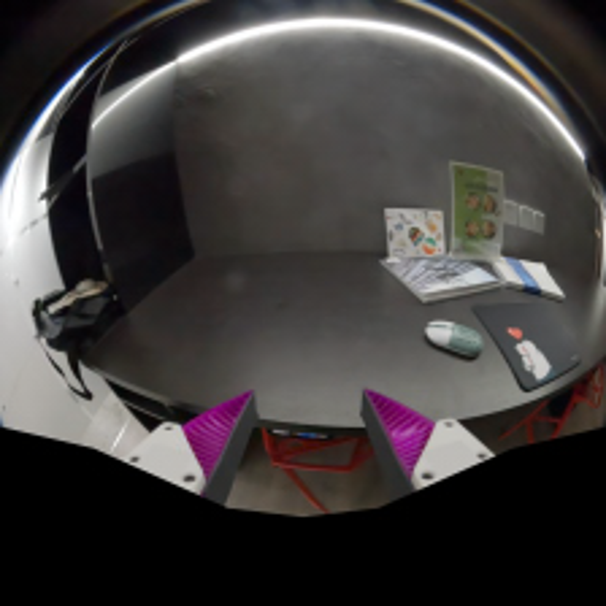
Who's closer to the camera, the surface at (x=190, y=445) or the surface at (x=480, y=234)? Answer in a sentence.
The surface at (x=190, y=445) is closest.
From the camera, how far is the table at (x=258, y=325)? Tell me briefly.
Roughly 43.6 centimeters from the viewpoint.
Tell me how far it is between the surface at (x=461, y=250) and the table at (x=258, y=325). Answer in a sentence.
That's roughly 64.2 centimeters.
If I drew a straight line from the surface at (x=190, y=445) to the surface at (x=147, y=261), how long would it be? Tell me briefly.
70.4 centimeters
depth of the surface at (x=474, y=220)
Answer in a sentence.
The depth is 55.2 centimeters.
